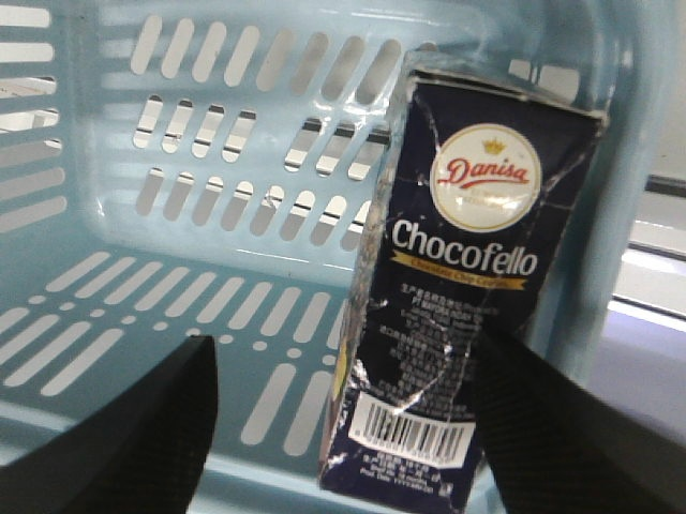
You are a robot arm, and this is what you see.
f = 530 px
Prompt: Give me the fingertip distance to the basket seen at (215,161). In millimeters, please. Roughly is fine.
Response: 198 mm

